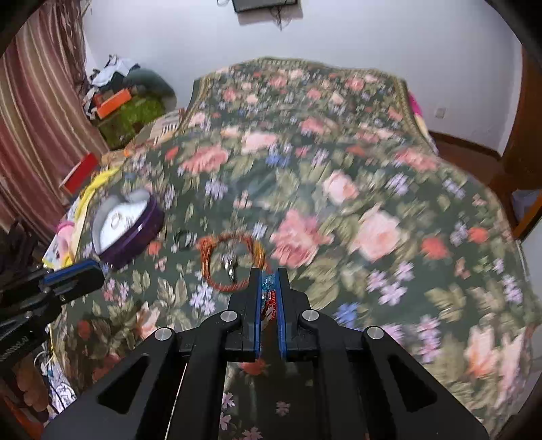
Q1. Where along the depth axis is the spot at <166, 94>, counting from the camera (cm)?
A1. Roughly 134.1 cm.

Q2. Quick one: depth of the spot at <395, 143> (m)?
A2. Roughly 0.389 m.

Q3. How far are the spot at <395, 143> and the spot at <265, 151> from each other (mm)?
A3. Roughly 351 mm.

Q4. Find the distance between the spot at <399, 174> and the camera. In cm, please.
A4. Roughly 16.5 cm.

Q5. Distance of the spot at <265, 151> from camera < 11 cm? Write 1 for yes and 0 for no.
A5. 0

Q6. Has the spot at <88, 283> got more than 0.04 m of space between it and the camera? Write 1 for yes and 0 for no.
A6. 1

